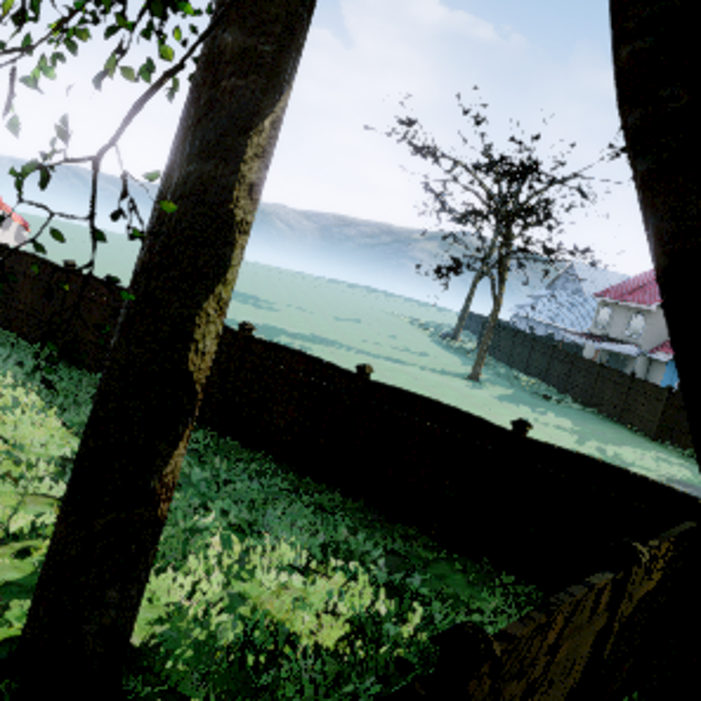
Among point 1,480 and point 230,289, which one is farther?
point 1,480

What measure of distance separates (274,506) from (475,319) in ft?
223

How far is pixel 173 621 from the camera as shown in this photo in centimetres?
842

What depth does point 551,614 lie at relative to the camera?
5.20 metres

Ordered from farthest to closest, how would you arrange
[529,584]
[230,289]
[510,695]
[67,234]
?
[67,234] > [529,584] > [230,289] > [510,695]

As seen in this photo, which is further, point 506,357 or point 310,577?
point 506,357

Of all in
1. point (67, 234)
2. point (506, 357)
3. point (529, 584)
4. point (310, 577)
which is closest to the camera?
point (310, 577)

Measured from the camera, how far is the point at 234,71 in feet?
19.7

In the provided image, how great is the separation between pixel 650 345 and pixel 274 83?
162 feet

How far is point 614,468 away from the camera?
1137 cm

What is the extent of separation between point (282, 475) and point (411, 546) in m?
3.28

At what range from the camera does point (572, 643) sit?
5907 mm

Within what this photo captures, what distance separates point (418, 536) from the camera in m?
13.2

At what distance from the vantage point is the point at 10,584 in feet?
27.5

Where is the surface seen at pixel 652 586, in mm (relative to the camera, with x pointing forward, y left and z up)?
(7938, -3269, -2558)

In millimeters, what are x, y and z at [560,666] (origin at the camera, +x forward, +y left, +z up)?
(5966, -1719, -2582)

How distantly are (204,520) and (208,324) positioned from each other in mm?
5634

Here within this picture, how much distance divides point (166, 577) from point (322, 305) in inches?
2320

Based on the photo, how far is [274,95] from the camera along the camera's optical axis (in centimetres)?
620

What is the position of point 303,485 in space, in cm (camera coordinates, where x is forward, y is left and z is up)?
(1416, 86, -258)

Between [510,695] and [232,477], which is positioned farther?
[232,477]

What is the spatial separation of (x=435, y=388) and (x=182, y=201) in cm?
2693

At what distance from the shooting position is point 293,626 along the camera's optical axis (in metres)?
9.02
